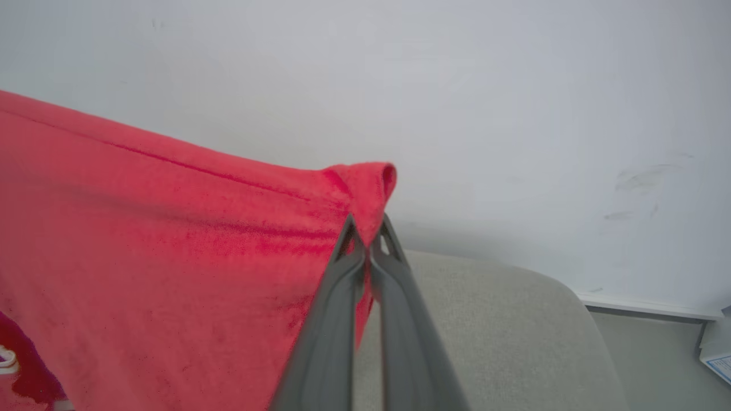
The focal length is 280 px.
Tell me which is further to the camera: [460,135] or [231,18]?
[460,135]

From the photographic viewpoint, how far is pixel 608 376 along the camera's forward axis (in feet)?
1.109

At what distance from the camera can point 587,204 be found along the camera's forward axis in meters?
0.492

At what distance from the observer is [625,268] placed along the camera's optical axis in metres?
0.610

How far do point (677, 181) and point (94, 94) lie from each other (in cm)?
97.4

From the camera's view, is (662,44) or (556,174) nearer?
(662,44)

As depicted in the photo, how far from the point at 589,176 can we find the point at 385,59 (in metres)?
0.378

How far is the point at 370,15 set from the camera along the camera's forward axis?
0.326m

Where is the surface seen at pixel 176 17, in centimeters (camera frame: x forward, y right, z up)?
(34.9, -24.5, 24.4)

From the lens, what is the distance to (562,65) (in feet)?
1.110

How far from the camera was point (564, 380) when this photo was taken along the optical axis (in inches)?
12.78

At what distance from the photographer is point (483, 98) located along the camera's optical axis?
0.381 m

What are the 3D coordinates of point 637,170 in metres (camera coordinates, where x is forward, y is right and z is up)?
(0.430, 0.430, 0.056)

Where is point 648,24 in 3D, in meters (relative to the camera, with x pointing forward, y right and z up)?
(0.292, 0.316, 0.202)

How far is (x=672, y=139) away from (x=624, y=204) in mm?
134

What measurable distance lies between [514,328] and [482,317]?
42mm

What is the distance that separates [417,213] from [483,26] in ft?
1.089

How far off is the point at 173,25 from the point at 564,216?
69.7 cm

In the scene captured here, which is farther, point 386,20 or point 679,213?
point 679,213

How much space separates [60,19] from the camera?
1.186 feet

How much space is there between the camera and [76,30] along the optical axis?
0.371 meters
